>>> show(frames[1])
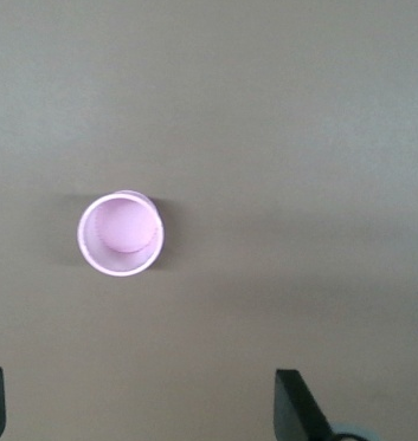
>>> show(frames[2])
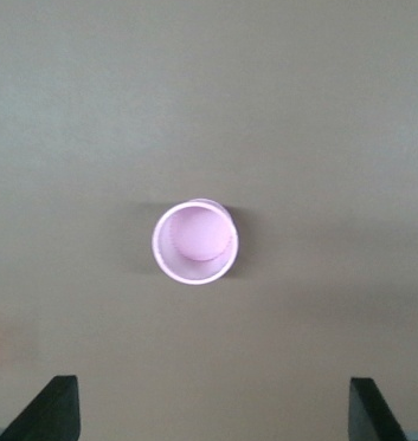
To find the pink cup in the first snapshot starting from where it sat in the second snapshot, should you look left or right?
left
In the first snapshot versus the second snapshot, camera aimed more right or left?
right
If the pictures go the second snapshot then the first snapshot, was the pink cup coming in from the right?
yes
